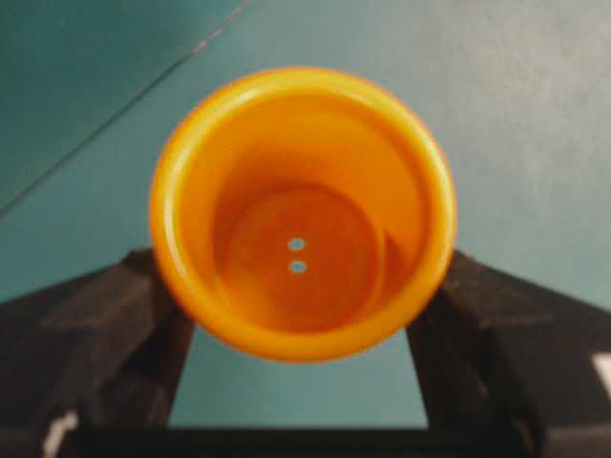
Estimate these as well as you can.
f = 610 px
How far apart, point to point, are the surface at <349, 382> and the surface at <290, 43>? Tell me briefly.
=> Looks like 5.5in.
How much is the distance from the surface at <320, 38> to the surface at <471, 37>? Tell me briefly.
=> Approximately 2.6in.
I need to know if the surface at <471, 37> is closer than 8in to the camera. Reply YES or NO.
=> NO
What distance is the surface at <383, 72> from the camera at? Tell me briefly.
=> Depth: 10.1in.
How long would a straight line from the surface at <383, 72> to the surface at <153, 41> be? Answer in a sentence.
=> That's roughly 3.8in.
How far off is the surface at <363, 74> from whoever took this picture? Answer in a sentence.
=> Its depth is about 10.0in.
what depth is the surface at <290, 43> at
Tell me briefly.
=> Maybe 10.0in.
